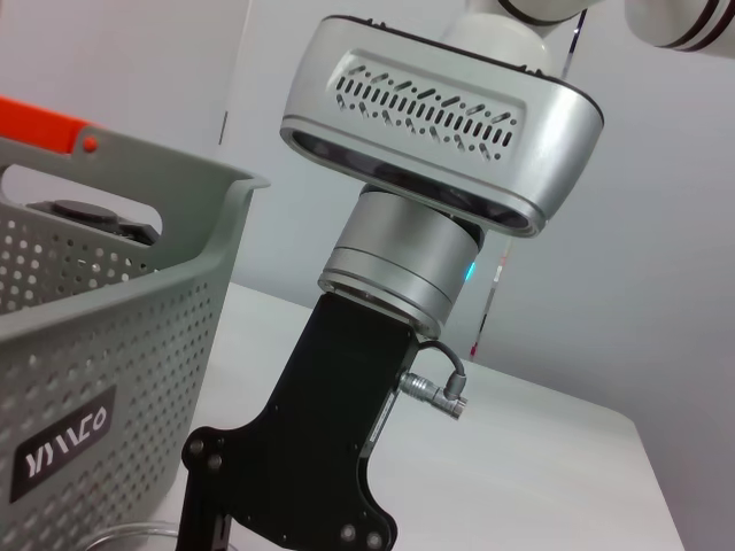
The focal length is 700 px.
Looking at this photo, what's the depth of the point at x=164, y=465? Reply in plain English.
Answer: In this image, the depth of the point at x=164, y=465 is roughly 37.1 cm.
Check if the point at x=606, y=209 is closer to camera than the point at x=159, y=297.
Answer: no
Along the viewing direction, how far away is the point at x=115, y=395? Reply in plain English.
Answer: The distance from the camera to the point at x=115, y=395 is 27.6 cm.
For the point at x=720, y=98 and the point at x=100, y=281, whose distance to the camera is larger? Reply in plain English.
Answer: Between the point at x=720, y=98 and the point at x=100, y=281, the more distant from the lens is the point at x=720, y=98.
